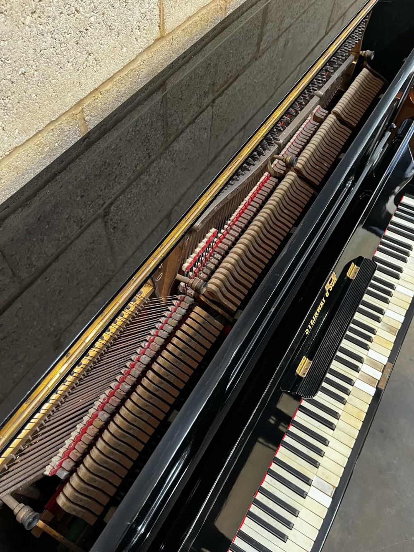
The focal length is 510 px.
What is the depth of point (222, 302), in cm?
107.6
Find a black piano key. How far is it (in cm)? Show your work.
Position in the image: (267, 526)
Edge pixels: (247, 512), (287, 539)
Apparent span = sqrt((287 - 247)^2 + (539 - 512)^2) = 48 px
Actual span ≈ 9.0 cm
Depth = focal length * actual span / apparent span = 510 * 9.0 / 48 = 95.6 cm
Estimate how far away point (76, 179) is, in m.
1.198
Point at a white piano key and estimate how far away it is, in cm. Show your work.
Position in the image: (299, 507)
Edge pixels: (262, 483), (321, 524)
Apparent span = sqrt((321 - 262)^2 + (524 - 483)^2) = 72 px
Actual span ≈ 14.0 cm
Depth = focal length * actual span / apparent span = 510 * 14.0 / 72 = 99.2 cm
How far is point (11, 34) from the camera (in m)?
0.891
